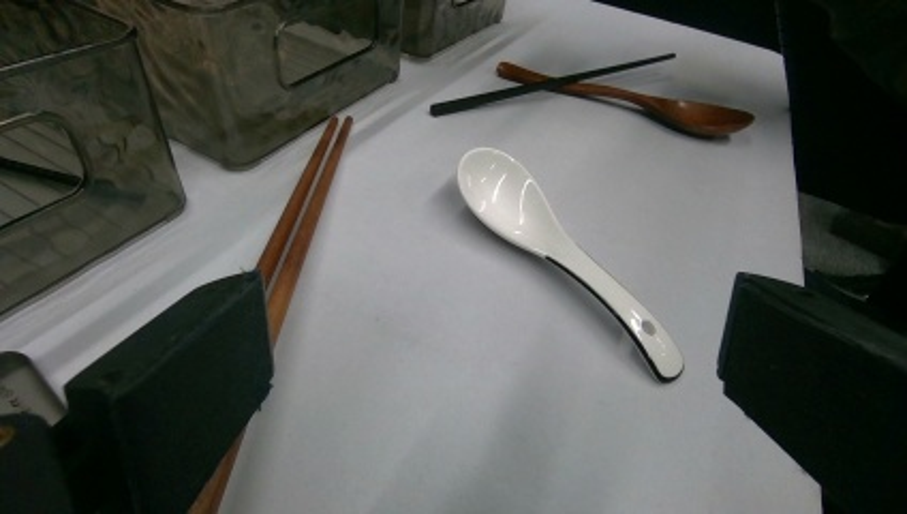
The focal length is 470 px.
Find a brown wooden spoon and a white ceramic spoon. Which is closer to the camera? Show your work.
Brown wooden spoon: pixel (662, 106), depth ≈ 32.6 cm
White ceramic spoon: pixel (535, 225), depth ≈ 21.7 cm
Comparison: 21.7 < 32.6
Closer to the camera: white ceramic spoon
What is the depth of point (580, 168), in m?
0.28
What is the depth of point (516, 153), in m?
0.28
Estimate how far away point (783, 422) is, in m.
0.07
